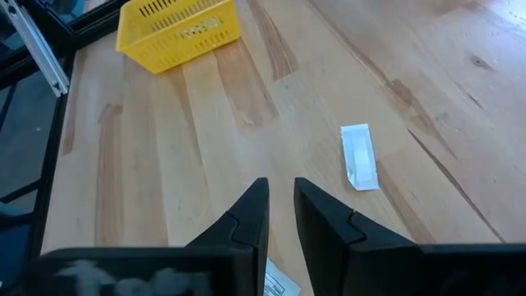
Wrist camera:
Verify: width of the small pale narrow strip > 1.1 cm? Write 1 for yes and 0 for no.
1
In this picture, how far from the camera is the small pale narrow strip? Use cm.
21.4 cm.
